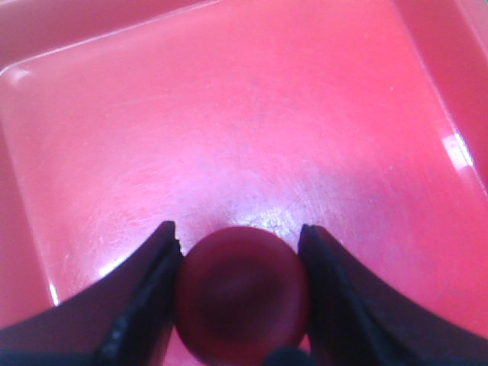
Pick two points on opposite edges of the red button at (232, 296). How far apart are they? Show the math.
Real size ≈ 3.7 cm
Endpoints: (174, 296), (308, 296)
Size in pixels = 308 - 174 = 134 px
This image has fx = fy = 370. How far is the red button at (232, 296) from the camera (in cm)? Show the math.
Distance from the camera = focal length * real size / size in pixels = 370 * 3.7 / 134 = 10.2 cm
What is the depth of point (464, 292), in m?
0.18
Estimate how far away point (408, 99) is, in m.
0.20
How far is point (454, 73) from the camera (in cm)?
18.9
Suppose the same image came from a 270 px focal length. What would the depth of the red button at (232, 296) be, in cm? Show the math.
Distance from the camera = focal length * real size / size in pixels = 270 * 3.7 / 134 = 7.5 cm
